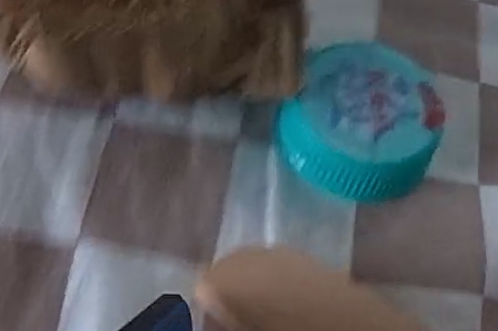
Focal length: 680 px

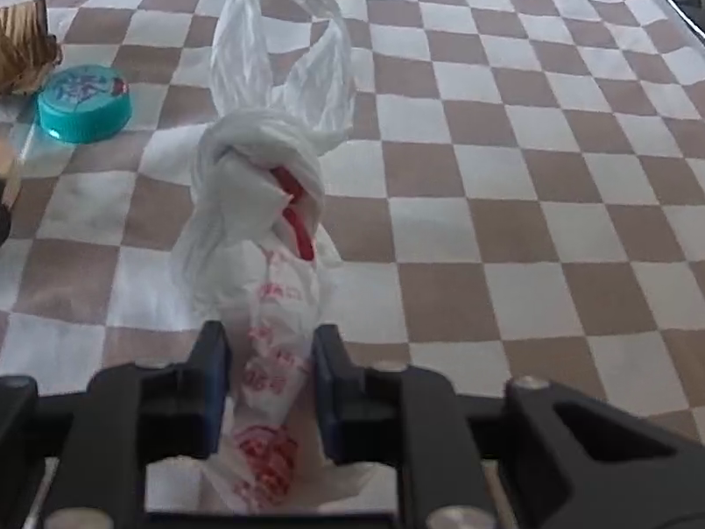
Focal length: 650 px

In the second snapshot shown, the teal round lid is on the left.
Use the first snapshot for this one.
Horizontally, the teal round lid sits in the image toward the right.
